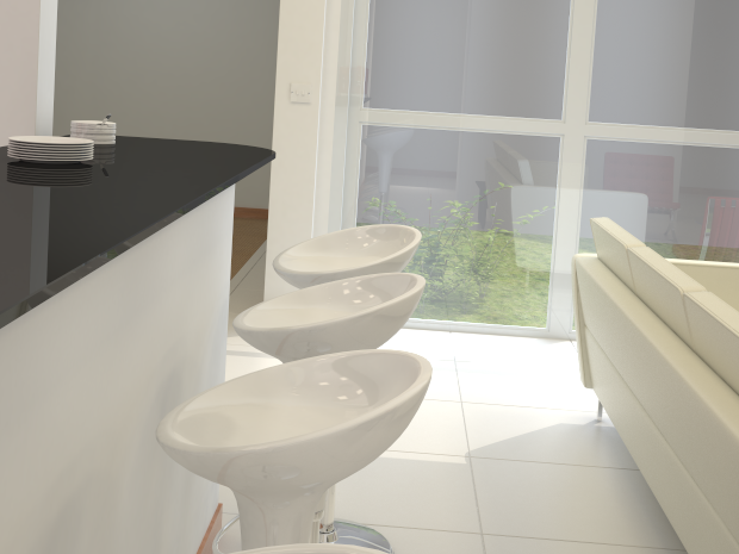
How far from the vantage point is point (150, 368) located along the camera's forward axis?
2.31 metres

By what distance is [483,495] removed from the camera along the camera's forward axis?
391 cm

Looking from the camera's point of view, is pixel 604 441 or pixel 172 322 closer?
pixel 172 322

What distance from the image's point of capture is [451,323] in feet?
20.6

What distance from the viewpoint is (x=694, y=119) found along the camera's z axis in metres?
6.00

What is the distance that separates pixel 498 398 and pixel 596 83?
2.03 meters

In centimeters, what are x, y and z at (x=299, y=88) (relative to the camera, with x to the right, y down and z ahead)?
(-39, -106, 589)

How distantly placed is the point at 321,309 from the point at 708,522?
3.74 feet

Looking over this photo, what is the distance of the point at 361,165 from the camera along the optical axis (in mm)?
6121

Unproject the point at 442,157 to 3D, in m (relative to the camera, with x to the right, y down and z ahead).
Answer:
(0.43, -0.69, 6.10)

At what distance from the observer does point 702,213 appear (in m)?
6.10

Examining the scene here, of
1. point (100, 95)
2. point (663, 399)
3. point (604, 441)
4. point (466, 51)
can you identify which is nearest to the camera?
point (663, 399)

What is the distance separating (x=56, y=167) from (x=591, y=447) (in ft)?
9.02

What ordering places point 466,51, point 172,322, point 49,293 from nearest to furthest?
point 49,293, point 172,322, point 466,51

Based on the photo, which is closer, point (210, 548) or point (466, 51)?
point (210, 548)

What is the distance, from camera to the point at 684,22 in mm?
5898

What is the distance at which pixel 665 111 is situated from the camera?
19.7 feet

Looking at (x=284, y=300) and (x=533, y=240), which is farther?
(x=533, y=240)

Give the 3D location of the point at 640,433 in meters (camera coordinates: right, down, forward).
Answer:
(0.91, 0.52, 3.63)

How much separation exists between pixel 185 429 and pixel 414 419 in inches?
118

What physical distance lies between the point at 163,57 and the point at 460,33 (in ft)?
15.9

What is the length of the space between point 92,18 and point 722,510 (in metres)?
8.72

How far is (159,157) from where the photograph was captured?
292cm
